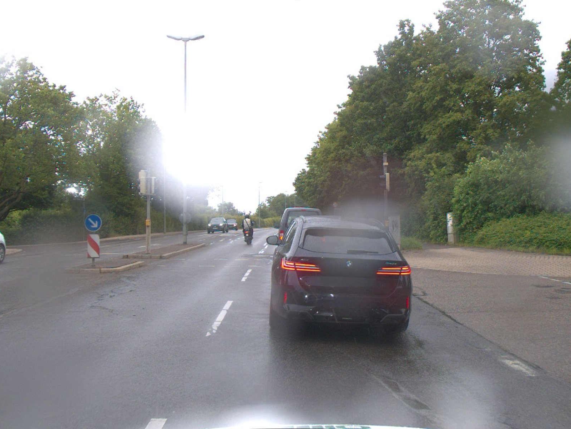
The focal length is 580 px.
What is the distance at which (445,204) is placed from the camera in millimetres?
28427

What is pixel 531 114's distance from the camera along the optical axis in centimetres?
3255

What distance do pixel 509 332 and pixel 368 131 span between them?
33.6 meters

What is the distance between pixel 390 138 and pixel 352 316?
123 ft

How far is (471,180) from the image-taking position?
25924mm

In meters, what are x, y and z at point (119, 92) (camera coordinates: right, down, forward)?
(-17.28, -12.14, 60.33)

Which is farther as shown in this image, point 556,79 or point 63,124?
point 63,124

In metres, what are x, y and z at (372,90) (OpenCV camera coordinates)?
(6.11, -8.30, 40.46)

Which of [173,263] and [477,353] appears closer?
[477,353]

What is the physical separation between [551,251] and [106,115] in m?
46.0

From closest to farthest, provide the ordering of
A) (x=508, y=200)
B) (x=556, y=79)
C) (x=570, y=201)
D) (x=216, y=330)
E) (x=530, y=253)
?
(x=216, y=330), (x=530, y=253), (x=570, y=201), (x=508, y=200), (x=556, y=79)

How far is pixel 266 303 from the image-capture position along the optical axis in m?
6.70

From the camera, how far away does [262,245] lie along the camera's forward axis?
673 centimetres

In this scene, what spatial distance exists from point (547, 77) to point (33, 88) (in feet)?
127

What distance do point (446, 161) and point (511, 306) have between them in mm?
22963

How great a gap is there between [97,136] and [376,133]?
29.8 metres

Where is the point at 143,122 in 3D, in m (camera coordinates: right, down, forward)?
(-13.71, -8.45, 56.05)

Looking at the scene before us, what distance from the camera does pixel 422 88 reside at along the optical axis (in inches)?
1412

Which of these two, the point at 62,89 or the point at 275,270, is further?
the point at 62,89

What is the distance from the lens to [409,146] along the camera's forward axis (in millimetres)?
40538

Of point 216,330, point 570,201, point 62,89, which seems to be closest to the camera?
point 216,330

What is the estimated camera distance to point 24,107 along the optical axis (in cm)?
4657

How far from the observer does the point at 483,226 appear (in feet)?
82.8
